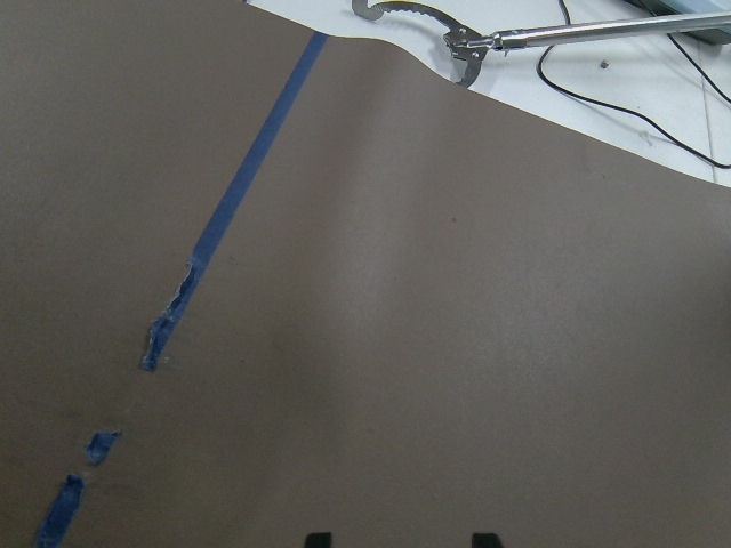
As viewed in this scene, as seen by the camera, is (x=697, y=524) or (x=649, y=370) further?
(x=649, y=370)

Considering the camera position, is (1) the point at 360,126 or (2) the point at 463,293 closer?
(2) the point at 463,293

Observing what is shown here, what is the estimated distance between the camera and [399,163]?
325mm

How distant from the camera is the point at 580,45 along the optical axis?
0.622 metres

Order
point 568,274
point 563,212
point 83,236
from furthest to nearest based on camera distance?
point 563,212 → point 568,274 → point 83,236

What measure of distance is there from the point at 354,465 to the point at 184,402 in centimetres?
7.9

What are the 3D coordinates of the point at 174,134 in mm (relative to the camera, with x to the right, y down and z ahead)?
(-107, -80, 297)

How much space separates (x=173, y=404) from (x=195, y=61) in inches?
8.41

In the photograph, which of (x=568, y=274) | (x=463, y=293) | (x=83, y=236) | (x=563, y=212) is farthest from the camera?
(x=563, y=212)

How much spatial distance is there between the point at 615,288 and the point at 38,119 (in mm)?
337

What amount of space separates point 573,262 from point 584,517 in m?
0.143

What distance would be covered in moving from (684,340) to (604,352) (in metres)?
0.057

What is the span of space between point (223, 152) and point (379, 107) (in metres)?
0.107

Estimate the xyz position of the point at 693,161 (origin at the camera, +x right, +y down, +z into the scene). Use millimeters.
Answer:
(350, -124, 566)

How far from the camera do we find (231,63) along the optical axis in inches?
13.11

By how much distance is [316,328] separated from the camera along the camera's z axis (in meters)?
0.260

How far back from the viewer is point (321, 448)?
0.766ft

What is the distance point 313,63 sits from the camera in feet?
1.147

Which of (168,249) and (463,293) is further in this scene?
(463,293)

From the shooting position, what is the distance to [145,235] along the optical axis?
26.3 centimetres

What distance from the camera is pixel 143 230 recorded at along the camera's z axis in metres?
0.264

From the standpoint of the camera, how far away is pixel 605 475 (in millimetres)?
258

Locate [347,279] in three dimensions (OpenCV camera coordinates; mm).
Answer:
(-10, 1, 278)
